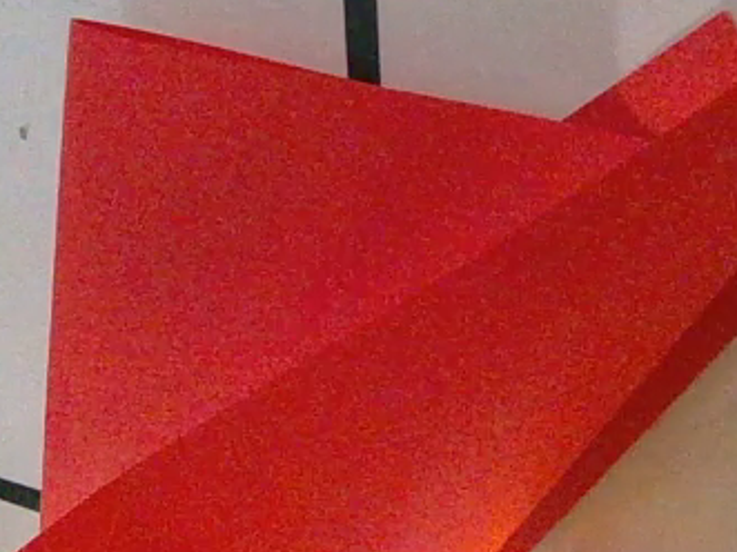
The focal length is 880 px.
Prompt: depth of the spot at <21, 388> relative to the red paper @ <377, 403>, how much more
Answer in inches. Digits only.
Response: 1.9

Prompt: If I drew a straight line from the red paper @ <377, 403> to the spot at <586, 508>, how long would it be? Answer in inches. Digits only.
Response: 0.9

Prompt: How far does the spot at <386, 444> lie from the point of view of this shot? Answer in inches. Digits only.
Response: 3.2

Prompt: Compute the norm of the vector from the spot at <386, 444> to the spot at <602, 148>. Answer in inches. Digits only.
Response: 1.3

